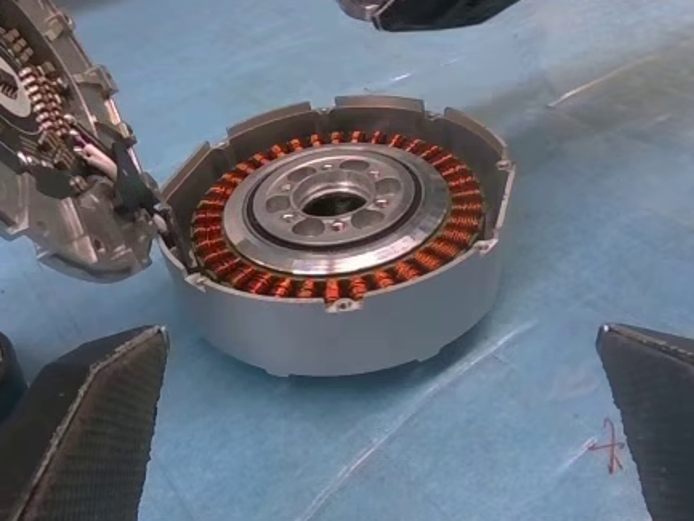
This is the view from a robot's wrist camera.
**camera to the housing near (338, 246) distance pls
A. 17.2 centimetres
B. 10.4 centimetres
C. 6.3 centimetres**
A

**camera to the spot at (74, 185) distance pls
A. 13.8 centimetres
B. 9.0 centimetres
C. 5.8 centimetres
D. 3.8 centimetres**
A

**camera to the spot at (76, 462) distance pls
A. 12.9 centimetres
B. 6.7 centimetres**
B

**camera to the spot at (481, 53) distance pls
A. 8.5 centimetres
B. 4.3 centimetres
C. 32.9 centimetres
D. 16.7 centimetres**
C

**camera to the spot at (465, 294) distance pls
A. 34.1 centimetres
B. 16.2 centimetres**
B

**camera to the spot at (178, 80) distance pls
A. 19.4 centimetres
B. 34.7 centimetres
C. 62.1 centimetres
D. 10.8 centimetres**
B

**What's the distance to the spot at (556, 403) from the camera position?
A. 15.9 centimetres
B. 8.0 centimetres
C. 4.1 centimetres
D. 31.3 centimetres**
A

